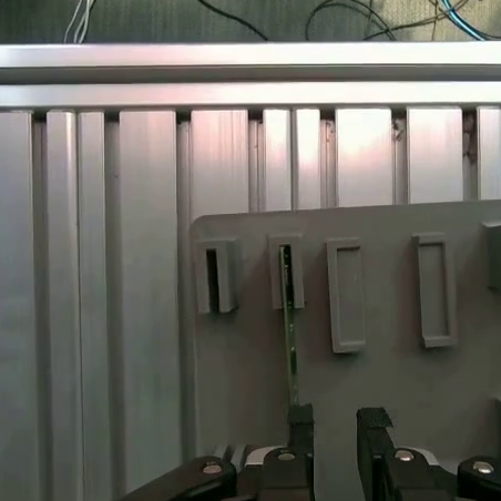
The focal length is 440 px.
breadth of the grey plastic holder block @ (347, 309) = 1.8 centimeters.
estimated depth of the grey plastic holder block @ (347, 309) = 22.7 centimeters.
